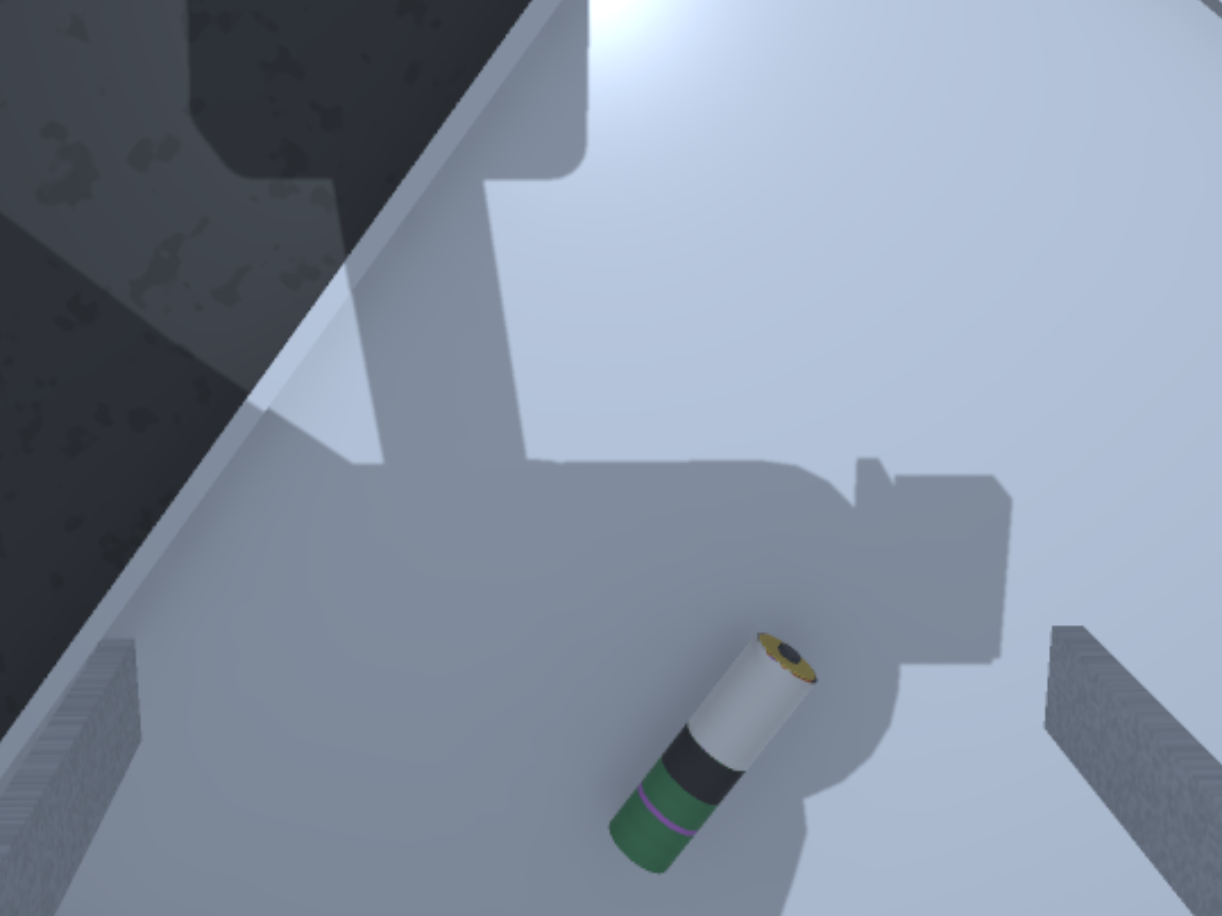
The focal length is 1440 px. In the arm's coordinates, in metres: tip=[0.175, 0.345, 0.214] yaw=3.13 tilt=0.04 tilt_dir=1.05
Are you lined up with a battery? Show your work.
Battery: at (710, 753)
Spot straight below the gripper: (563, 380)
Gap right in the picture ≈ 0.028 m
Gap up in the picture ≈ -0.070 m
Picture right, in the arm's axes = (cos(yaw), sin(yaw)) = (cos(3.13), sin(3.13)) = (-1.000, 0.012)
Picture up, in the arm's axes = (-sin(yaw), cos(yaw)) = (-0.012, -1.000)
Move = gap right × picture right + gap up × picture up = 0.028 × (-1.000, 0.012) + (-0.070) × (-0.012, -1.000) = (-0.027, 0.070) m
Goal = tip + move = (0.175, 0.345) + (-0.027, 0.070) = (0.148, 0.415) m
Length of the move = √((-0.027)² + 0.070²) = 0.075 m
Lined up (within 0.02 m)? 0.075 ≥ 0.02, so no
